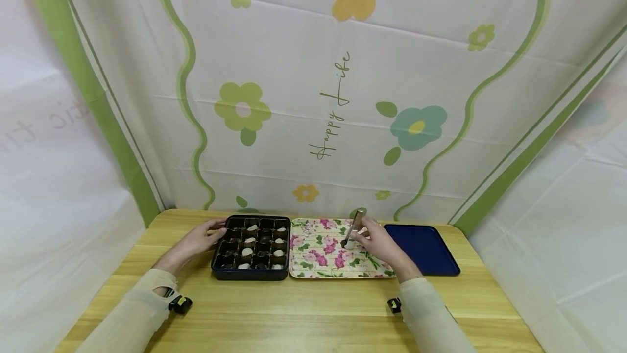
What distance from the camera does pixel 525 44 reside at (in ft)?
1.42

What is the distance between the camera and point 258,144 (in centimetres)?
58.2

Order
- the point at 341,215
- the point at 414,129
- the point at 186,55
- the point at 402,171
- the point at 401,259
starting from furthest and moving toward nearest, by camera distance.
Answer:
the point at 341,215 > the point at 402,171 > the point at 414,129 > the point at 401,259 > the point at 186,55

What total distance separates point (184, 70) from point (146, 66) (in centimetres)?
7.5

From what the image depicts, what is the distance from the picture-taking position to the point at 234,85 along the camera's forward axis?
483 mm

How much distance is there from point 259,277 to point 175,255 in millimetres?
199

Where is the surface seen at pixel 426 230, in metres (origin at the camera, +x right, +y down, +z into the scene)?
(0.382, 0.202, 0.767)

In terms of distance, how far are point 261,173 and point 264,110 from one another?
0.21 meters

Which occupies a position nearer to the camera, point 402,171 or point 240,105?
point 240,105

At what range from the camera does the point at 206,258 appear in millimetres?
588

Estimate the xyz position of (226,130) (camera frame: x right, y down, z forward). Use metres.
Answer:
(-0.213, -0.125, 0.554)

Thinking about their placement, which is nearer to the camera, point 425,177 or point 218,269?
point 218,269

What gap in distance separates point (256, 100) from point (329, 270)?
1.664 ft

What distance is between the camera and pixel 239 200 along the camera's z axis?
2.366 ft

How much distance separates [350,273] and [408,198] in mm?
312

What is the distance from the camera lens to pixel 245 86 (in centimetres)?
48.4

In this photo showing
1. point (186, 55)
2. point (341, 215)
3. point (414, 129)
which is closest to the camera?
point (186, 55)

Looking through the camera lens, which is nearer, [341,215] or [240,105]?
[240,105]

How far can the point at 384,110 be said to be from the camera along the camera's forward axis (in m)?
0.52

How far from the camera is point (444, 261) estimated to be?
666mm

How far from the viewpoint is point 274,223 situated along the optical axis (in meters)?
0.68

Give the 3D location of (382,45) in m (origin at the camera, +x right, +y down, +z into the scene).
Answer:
(0.131, -0.278, 0.434)

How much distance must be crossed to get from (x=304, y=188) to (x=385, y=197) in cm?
25.7
